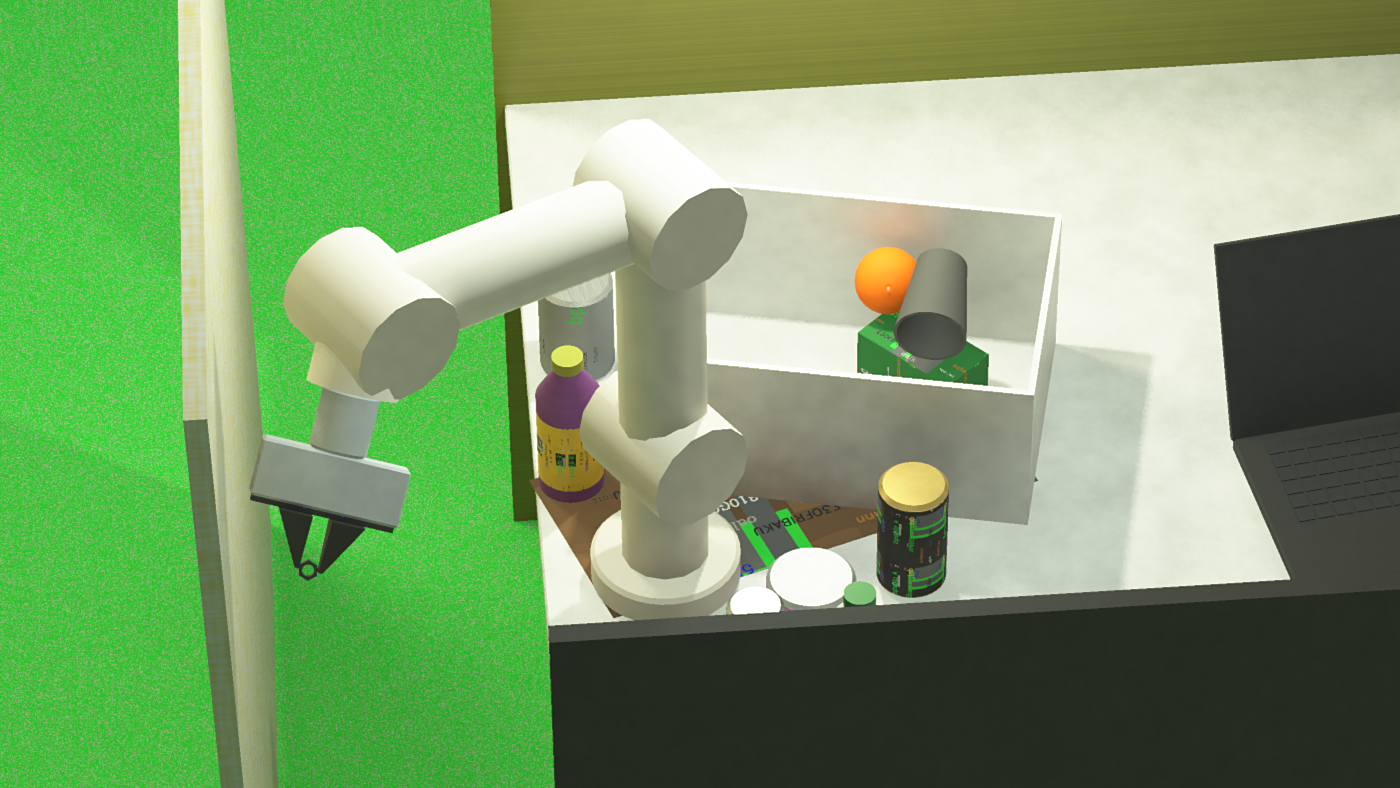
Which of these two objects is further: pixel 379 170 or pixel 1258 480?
pixel 379 170

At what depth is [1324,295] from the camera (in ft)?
16.665

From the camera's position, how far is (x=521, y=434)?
5818 millimetres

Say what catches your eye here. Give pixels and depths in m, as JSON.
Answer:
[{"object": "bottle", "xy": [561, 430], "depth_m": 4.994}]

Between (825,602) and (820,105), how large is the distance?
2.501ft

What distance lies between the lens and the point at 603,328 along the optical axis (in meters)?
5.141

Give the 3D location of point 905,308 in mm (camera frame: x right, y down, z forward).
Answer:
(196, -82, 5037)

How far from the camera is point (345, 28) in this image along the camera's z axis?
6.550 metres

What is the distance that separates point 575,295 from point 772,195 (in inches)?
8.52

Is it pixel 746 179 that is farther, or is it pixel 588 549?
pixel 746 179

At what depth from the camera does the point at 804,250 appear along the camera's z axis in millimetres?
5178

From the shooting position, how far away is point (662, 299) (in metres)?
4.691

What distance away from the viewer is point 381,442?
6.005 metres

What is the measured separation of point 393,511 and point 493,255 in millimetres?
243

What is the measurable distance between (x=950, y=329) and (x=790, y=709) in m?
0.688

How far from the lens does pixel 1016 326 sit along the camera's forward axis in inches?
204.88

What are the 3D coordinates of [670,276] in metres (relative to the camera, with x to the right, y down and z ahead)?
(-0.026, -0.103, 4.640)

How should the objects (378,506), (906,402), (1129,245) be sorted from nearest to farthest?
(378,506) → (906,402) → (1129,245)
